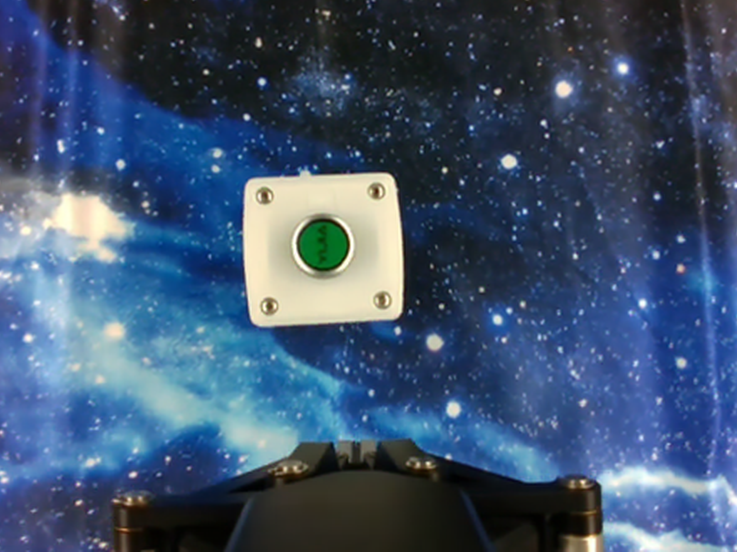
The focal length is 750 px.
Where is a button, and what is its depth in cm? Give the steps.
Position in the image: (324, 245)
Edges: (293, 245), (352, 245)
Apparent size = 352 - 293 = 59 px
Real size ≈ 2.6 cm
Distance = focal length · real size / apparent size = 750 · 2.6 / 59 = 33.1 cm
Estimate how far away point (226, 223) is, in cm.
41.8
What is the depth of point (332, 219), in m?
0.339
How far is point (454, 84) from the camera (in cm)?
43.2
